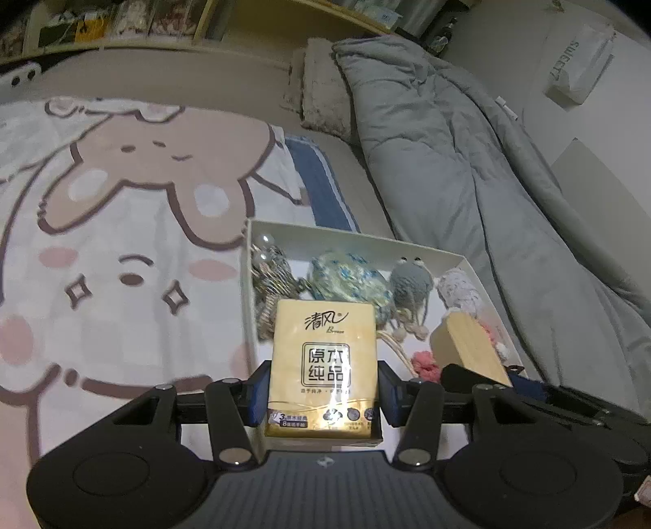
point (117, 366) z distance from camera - 0.19 metres
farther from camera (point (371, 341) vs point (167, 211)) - point (167, 211)
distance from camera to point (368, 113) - 0.57 metres
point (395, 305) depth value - 0.34 metres
